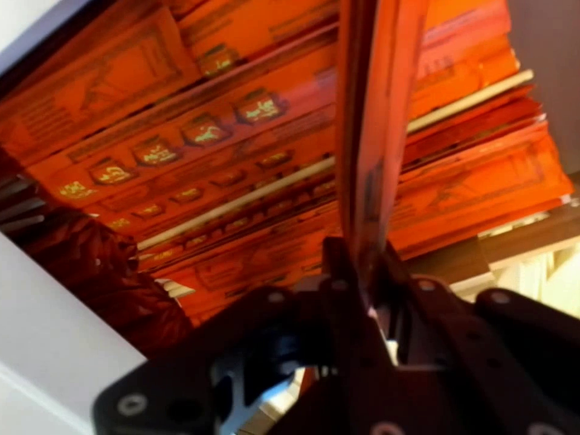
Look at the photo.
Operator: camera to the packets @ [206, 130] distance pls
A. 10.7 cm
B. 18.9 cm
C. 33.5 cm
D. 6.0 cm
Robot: B.
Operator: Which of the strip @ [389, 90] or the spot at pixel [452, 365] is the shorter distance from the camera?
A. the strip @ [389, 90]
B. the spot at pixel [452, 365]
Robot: B.
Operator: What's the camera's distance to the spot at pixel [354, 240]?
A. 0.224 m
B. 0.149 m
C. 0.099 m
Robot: B.
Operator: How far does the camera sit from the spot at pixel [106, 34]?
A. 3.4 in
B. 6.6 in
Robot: B.
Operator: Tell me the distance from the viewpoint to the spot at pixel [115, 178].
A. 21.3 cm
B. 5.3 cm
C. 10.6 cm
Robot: A.
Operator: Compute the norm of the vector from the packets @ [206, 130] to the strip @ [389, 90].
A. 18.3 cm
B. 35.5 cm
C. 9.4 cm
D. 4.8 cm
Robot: C.
